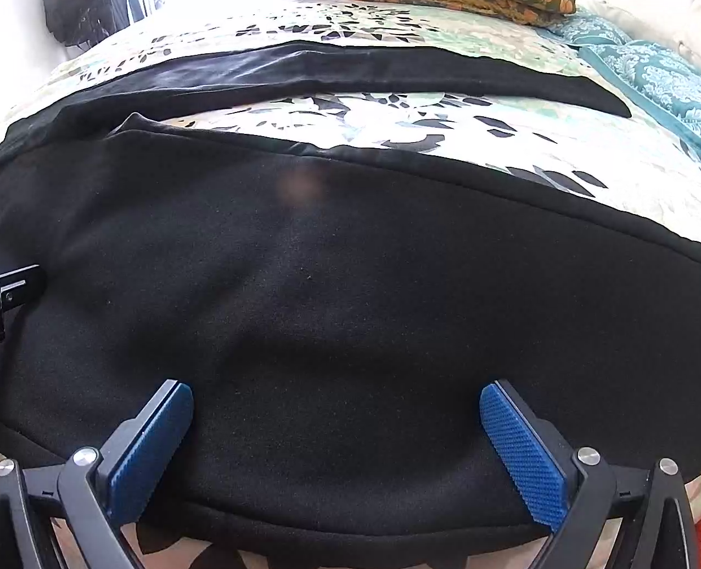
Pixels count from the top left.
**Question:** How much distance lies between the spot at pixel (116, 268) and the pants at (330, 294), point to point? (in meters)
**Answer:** 0.096 meters

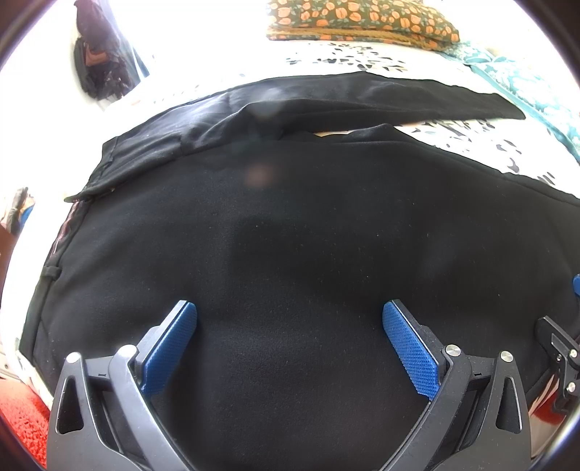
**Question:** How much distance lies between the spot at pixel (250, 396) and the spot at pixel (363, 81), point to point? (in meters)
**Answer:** 0.398 meters

